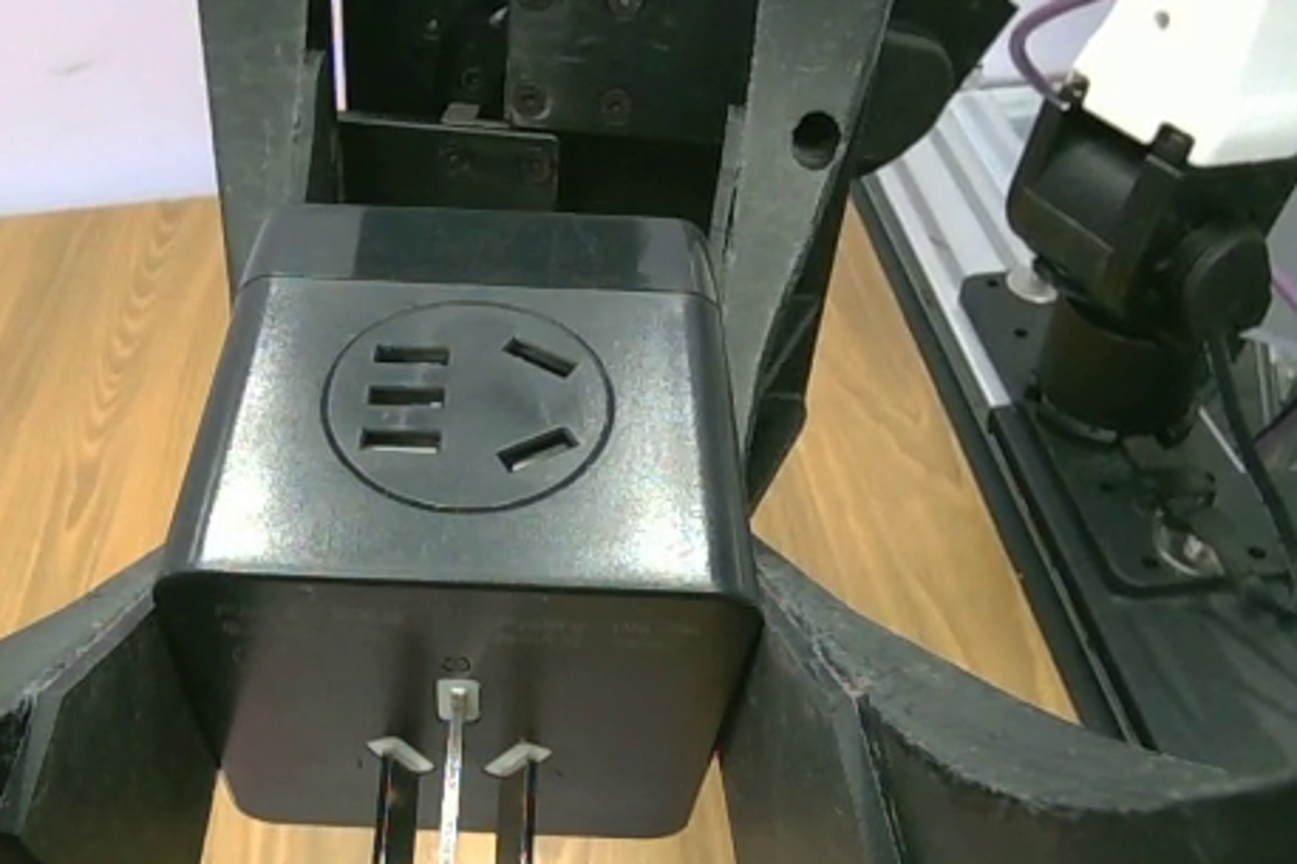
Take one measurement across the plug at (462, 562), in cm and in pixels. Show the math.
Real size ~ 5.7 cm
Edges: (169, 555), (755, 570)
Size in pixels = sqrt((755 - 169)**2 + (570 - 555)**2) = 586 px
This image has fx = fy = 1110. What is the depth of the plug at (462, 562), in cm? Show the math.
Distance = focal length * real size / size in pixels = 1110 * 5.7 / 586 = 10.8 cm
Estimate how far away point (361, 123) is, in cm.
20.1
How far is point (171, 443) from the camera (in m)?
0.54
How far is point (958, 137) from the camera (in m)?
0.67
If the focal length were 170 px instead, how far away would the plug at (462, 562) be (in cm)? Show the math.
Distance = focal length * real size / size in pixels = 170 * 5.7 / 586 = 1.7 cm
